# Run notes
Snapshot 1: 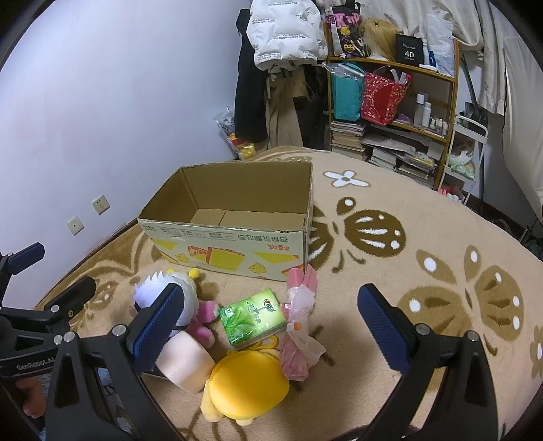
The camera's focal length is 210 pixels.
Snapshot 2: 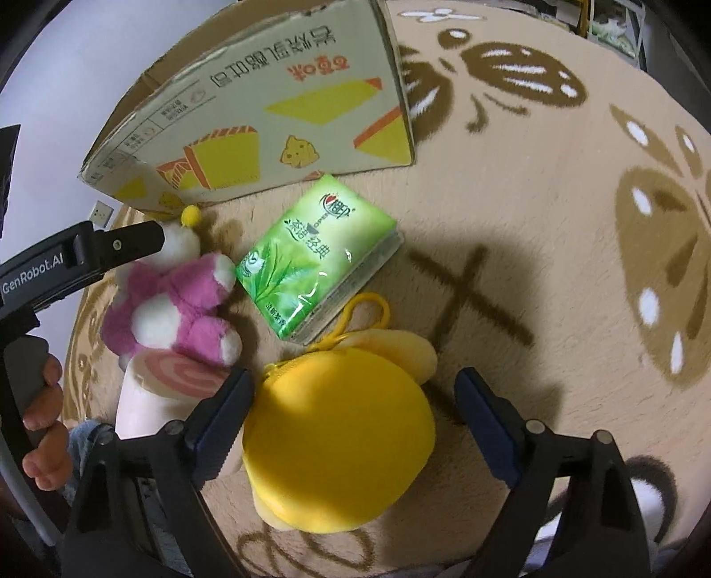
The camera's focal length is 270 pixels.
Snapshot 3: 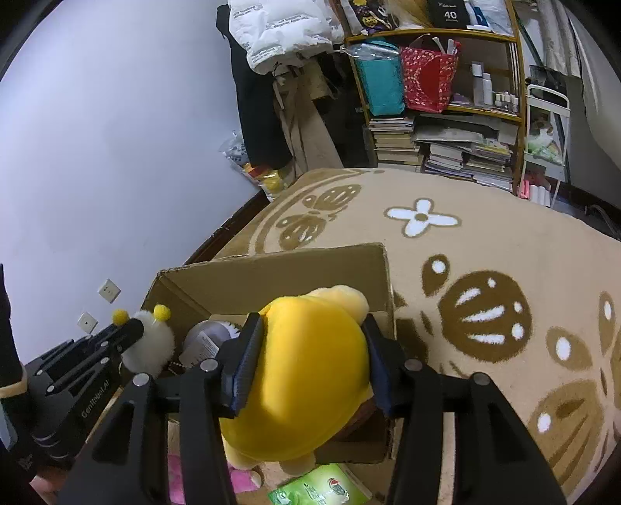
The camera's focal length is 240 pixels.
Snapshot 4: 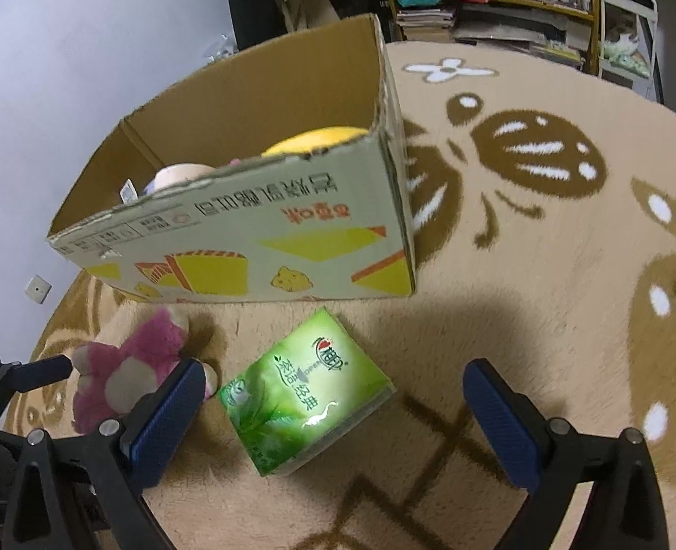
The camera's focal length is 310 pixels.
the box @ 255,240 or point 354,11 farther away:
point 354,11
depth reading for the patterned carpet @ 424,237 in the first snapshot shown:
32.0 centimetres
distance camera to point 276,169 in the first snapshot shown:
33.2 centimetres
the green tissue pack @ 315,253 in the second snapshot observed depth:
12.5 centimetres
